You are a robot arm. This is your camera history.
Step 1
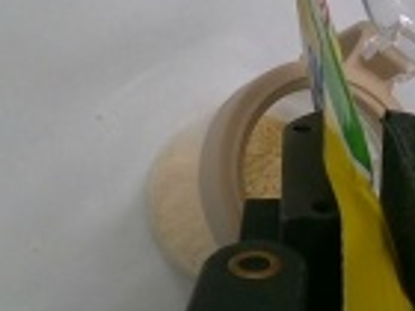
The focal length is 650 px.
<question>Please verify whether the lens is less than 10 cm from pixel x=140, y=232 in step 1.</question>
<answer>nope</answer>
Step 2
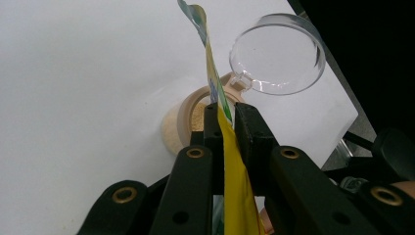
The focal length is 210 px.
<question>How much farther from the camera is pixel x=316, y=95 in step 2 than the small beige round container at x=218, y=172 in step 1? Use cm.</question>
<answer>20.7 cm</answer>
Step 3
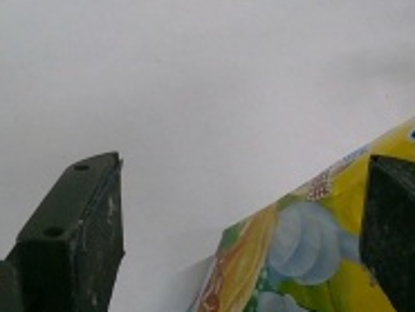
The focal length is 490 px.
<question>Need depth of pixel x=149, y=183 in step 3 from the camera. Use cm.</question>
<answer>22.0 cm</answer>
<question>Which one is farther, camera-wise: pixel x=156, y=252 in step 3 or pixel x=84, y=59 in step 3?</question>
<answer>pixel x=84, y=59 in step 3</answer>
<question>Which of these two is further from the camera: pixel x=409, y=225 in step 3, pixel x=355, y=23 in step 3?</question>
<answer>pixel x=355, y=23 in step 3</answer>
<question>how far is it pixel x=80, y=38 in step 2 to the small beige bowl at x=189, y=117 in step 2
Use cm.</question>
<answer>17.6 cm</answer>
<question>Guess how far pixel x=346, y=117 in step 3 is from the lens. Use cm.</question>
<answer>31.8 cm</answer>
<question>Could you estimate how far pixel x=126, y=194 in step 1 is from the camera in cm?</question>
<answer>28.0 cm</answer>
